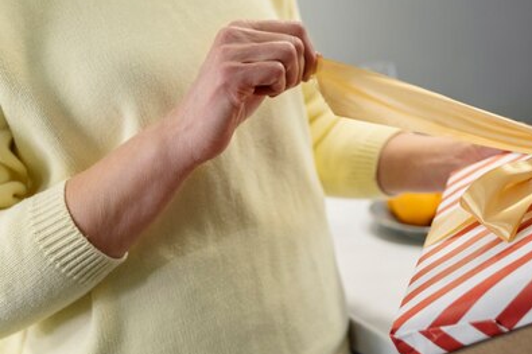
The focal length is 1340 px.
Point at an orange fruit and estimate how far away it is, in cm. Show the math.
Position in the image: (415, 207)
Edge pixels: (389, 209), (438, 205)
Size in the image = √((438 − 389)² + (209 − 205)²) = 49 px
Real size ≈ 7.0 cm
Distance = focal length × real size ÷ size in the image = 1340 × 7.0 ÷ 49 = 191.4 cm
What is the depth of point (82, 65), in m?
1.354
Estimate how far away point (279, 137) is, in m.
1.471
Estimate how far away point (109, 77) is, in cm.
135.9
